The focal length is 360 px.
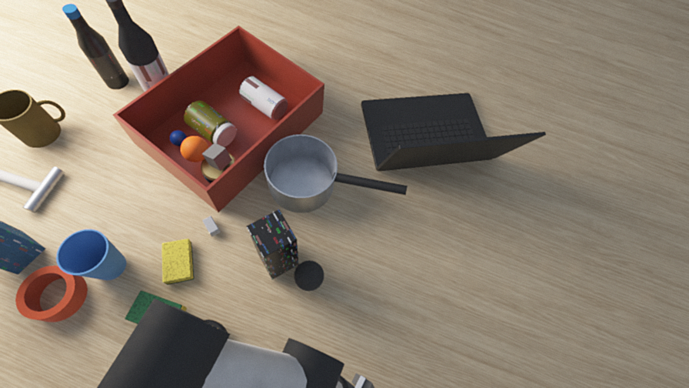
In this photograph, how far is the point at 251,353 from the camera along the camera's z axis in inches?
11.80

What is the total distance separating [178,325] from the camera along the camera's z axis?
246 millimetres

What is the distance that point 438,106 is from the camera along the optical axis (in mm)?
1075

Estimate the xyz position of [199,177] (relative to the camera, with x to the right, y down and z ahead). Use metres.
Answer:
(-0.364, -0.041, 0.913)

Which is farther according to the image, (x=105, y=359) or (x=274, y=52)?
(x=274, y=52)

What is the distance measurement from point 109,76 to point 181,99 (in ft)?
0.63

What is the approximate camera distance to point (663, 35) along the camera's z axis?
4.393ft

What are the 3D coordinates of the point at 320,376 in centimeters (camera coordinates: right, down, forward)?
(-2.2, 16.9, 33.8)

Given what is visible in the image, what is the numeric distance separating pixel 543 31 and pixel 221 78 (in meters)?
1.11

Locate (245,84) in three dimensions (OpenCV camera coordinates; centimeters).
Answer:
(-26.4, -29.3, 97.3)

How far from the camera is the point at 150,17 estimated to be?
3.707 ft

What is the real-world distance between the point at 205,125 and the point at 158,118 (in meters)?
0.15

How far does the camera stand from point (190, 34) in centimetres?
111.6

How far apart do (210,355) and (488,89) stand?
3.697 feet

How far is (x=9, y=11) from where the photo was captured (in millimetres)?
1086

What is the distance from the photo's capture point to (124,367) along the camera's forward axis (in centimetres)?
23.6

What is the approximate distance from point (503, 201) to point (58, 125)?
3.836ft

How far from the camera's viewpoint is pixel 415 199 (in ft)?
3.12

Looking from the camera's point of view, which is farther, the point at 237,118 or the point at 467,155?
the point at 237,118

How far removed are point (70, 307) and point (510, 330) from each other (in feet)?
3.09

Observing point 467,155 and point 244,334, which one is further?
point 467,155
